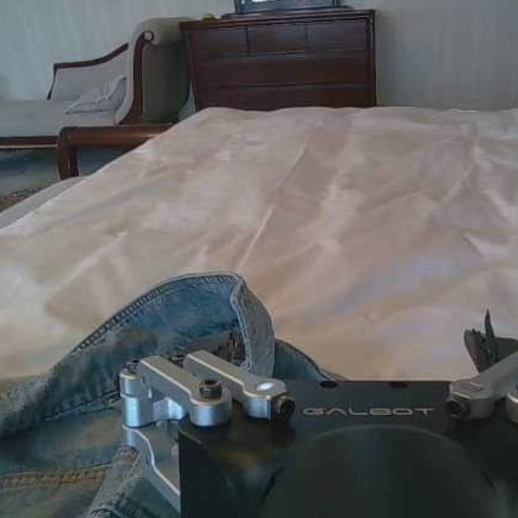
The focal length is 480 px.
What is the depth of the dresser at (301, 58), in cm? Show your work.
Actual size ≈ 113.6 cm
Opposite edges: (188, 63), (374, 56)
Size in pixels = √((374 - 188)² + (63 - 56)²) = 186 px
Distance = focal length · actual size / size in pixels = 480 · 113.6 / 186 = 293.2 cm
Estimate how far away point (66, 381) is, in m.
0.40
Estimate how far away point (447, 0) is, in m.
3.07
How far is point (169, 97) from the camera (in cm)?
312.1
